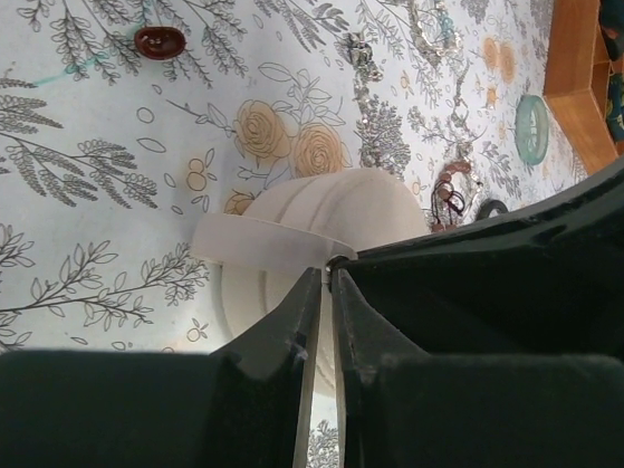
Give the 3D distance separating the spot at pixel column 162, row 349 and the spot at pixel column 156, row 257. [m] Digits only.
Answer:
0.037
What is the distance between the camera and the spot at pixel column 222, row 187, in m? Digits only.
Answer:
0.192
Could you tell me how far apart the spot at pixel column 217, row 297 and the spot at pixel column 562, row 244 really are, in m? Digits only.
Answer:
0.140
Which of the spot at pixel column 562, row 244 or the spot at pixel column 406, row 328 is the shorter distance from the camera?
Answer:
spot at pixel column 562, row 244
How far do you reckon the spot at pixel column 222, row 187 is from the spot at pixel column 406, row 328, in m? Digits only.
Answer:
0.103
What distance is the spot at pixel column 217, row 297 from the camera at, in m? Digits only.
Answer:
0.193
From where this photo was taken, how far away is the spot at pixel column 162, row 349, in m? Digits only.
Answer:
0.176
